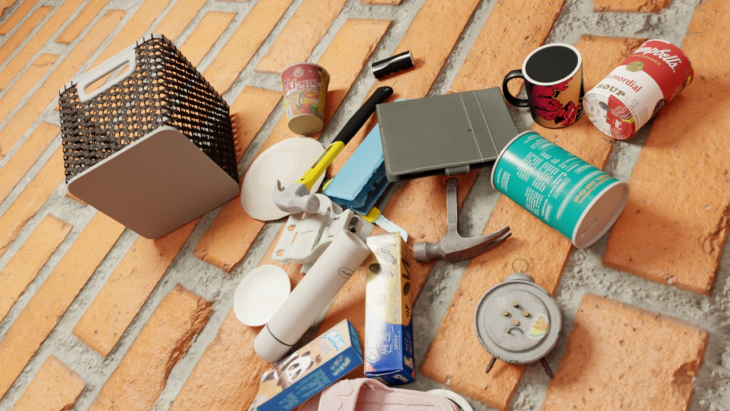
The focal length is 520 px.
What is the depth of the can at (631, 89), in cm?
73.9
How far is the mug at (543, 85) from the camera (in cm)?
79.8
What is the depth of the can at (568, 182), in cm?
70.1
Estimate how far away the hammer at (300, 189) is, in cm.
91.3
